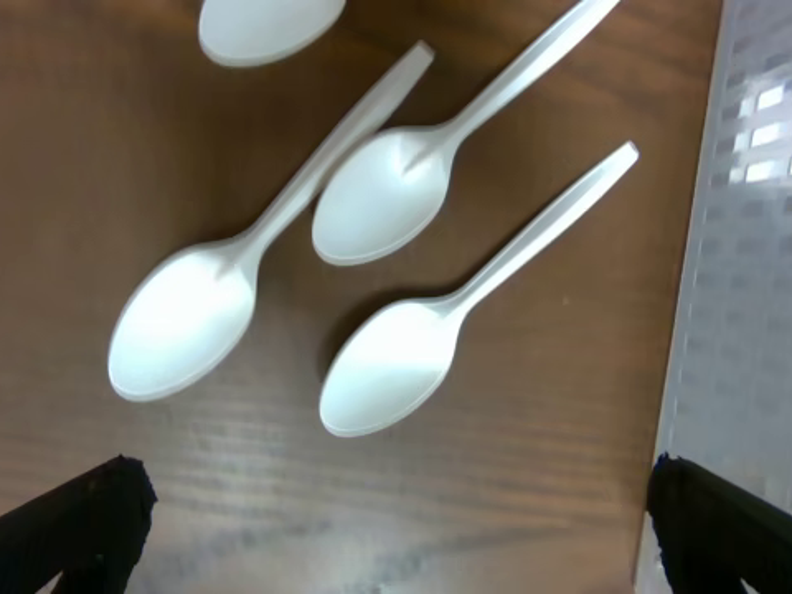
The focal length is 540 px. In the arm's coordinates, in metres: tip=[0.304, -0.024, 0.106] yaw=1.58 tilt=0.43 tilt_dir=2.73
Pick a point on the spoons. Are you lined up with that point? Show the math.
Spoons: at (388, 363)
Where the gripper would land: (338, 370)
Offset right in the image ≈ 0.019 m
Offset up in the image ≈ 0.002 m
Image right, in the arm's axes = (cos(yaw), sin(yaw)) = (cos(1.58), sin(1.58)) = (-0.009, 1.000)
Image up, in the arm's axes = (-sin(yaw), cos(yaw)) = (-1.000, -0.009)
Move = offset right * image right + offset up * image up = 0.019 * (-0.009, 1.000) + 0.002 * (-1.000, -0.009) = (-0.002, 0.019) m
New position = tip + move = (0.304, -0.024) + (-0.002, 0.019) = (0.302, -0.005) m
Length of the move = sqrt((-0.002)^2 + 0.019^2) = 0.019 m
Lined up (within 0.02 m)? 0.019 < 0.02, so yes
